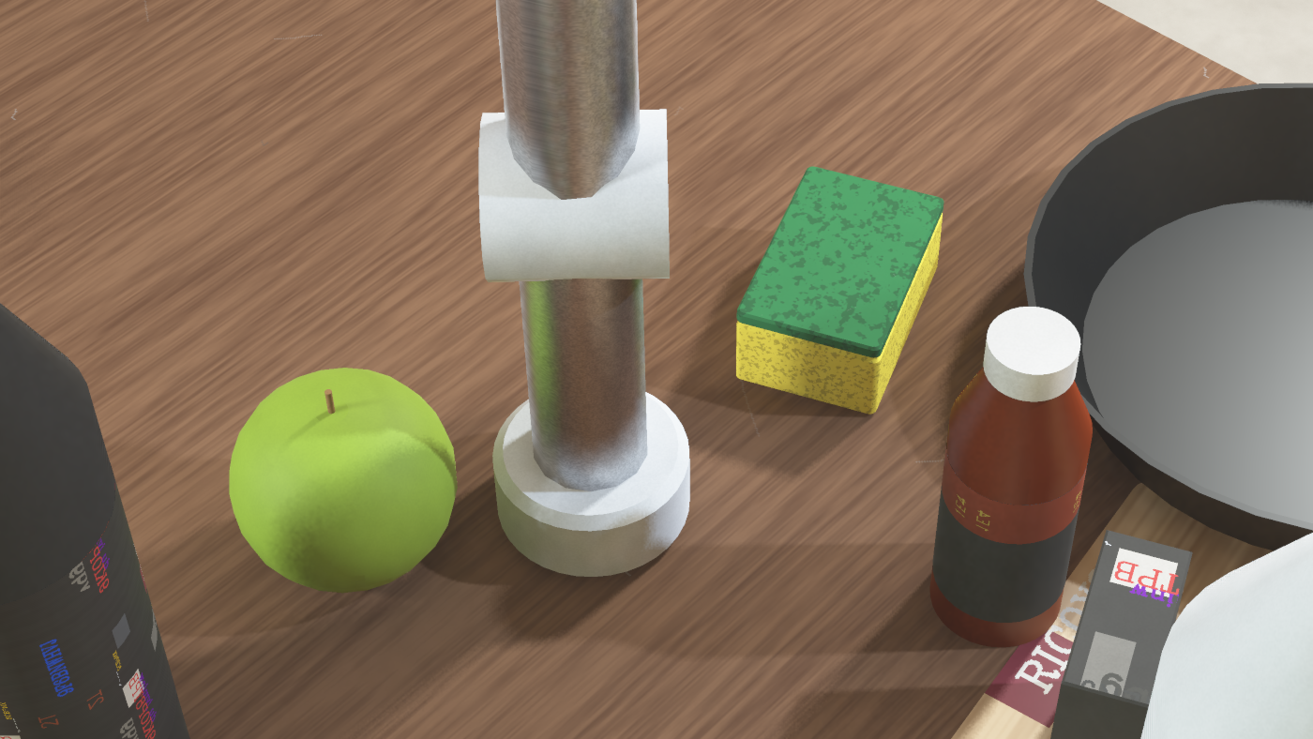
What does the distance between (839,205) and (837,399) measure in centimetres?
8.1

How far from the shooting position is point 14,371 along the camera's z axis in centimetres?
65.1

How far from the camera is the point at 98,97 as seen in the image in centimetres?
105.5

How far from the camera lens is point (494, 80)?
3.474 ft

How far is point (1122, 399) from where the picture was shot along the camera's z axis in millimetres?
920

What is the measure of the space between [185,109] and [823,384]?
32.7cm

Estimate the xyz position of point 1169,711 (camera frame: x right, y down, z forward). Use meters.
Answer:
(0.119, 0.079, 0.549)

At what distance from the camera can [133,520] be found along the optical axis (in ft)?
2.929

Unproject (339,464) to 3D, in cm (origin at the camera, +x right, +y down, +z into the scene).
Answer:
(-11.0, 3.3, 81.7)

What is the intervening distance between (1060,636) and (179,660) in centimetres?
31.6

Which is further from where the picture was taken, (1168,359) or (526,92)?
(1168,359)

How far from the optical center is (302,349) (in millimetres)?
951

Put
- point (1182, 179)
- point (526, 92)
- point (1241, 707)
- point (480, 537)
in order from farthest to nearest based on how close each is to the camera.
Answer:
point (1182, 179) > point (480, 537) > point (526, 92) > point (1241, 707)

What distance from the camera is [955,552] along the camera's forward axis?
822 millimetres

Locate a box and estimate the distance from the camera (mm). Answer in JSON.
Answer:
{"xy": [1120, 639], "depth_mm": 743}

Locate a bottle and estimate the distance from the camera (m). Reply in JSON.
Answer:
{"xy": [1012, 483], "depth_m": 0.780}

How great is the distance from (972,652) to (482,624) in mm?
176

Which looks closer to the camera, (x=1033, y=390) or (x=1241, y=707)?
(x=1241, y=707)

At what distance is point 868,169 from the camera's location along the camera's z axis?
1.016 meters
